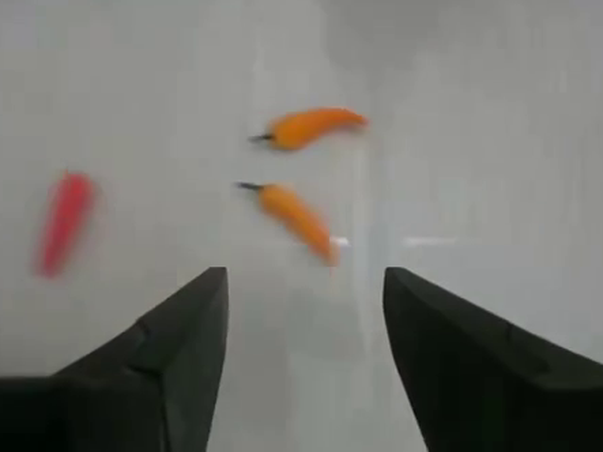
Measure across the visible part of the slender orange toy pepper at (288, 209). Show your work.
Actual span: about 5.6 cm
Opposite edges: (260, 185), (336, 250)
Apparent span = sqrt((336 - 260)^2 + (250 - 185)^2) = 100 px
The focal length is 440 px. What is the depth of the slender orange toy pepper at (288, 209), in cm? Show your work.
Distance = focal length * actual span / apparent span = 440 * 5.6 / 100 = 24.6 cm
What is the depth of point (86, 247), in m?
0.24
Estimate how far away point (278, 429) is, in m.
0.23
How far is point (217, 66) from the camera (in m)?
0.27
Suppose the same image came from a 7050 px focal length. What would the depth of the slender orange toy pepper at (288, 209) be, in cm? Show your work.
Distance = focal length * actual span / apparent span = 7050 * 5.6 / 100 = 394.8 cm
